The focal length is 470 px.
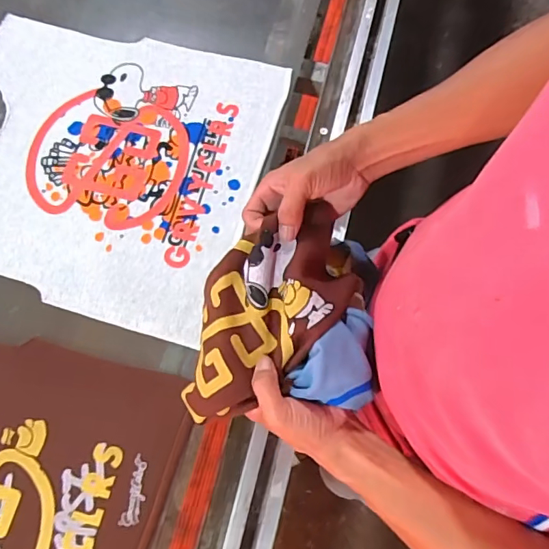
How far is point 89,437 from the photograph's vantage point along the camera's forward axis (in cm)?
53.7

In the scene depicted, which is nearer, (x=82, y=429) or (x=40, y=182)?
(x=82, y=429)

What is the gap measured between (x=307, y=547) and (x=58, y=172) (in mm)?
1066

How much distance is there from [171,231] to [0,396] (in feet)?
0.946

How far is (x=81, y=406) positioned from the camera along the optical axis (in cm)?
54.6

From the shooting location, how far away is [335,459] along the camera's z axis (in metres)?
0.442

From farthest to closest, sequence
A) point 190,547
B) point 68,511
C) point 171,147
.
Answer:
point 190,547, point 171,147, point 68,511

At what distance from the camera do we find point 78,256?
0.602 metres

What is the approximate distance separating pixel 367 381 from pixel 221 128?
0.419 m

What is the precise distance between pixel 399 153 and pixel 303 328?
197 mm

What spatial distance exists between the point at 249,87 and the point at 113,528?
1.985 ft

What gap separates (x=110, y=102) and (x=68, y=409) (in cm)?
43.4

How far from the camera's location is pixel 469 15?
1776 mm

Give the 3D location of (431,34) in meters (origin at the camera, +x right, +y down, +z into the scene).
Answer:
(0.569, -0.879, 1.772)

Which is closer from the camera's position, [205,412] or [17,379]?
[205,412]

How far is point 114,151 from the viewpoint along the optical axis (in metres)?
0.649

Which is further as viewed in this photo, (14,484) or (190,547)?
(190,547)

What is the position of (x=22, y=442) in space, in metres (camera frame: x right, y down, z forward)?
(-0.290, 0.193, 0.525)

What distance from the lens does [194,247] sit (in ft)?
2.035

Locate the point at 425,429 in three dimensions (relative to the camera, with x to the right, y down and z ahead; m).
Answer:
(0.123, 0.128, 0.399)

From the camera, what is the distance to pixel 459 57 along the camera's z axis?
155.2 centimetres

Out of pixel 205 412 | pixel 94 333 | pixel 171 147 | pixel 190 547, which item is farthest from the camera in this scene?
pixel 190 547

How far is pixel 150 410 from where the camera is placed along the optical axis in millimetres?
554
